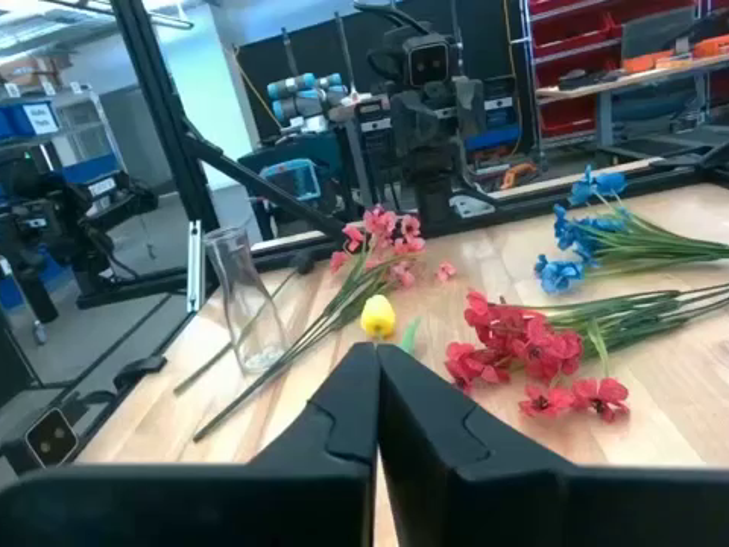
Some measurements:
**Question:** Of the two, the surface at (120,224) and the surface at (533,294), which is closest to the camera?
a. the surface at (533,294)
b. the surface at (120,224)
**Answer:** a

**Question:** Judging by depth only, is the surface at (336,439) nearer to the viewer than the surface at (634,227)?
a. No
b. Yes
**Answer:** b

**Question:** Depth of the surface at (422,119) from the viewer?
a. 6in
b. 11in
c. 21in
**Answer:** c

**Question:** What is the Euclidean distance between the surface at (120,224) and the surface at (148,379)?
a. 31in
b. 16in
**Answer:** b

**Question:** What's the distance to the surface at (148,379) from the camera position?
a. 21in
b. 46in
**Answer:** a

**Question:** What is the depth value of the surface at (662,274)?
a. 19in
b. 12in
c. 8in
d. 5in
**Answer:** a

